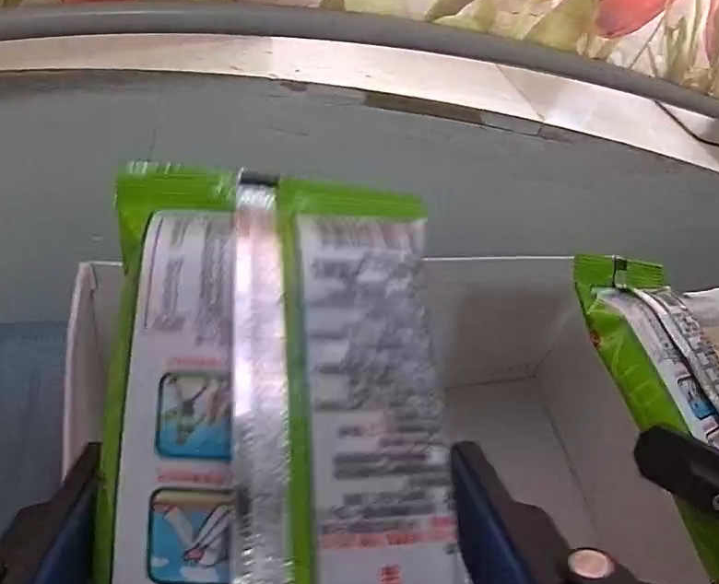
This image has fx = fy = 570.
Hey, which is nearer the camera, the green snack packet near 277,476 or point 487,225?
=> green snack packet near 277,476
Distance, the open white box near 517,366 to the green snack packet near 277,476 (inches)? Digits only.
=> 11.6
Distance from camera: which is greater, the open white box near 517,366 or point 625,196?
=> point 625,196
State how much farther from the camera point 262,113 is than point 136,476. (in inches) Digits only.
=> 10.4
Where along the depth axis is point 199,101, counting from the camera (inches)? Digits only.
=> 13.2
